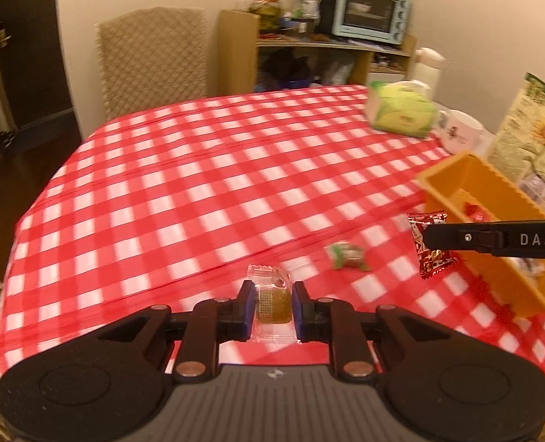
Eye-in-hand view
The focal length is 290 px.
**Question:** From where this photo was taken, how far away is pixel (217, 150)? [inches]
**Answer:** I'd say 17.4 in.

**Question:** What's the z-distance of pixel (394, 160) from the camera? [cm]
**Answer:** 47.7 cm.

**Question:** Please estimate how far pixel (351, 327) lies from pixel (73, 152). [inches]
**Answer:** Estimated: 88.7 in.

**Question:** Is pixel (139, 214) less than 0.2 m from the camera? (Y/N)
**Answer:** N.

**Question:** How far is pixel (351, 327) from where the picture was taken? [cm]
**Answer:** Maybe 8.1 cm.

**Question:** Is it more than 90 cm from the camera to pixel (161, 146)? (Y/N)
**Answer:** N.

